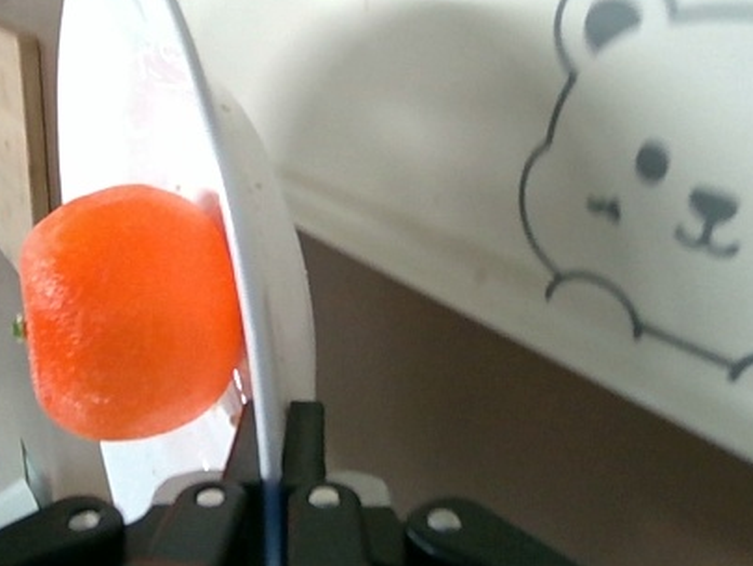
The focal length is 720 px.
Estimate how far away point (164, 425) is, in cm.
19.7
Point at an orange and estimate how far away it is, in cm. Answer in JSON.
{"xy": [134, 337], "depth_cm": 18.5}
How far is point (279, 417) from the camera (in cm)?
13.6
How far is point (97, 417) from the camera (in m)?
0.188
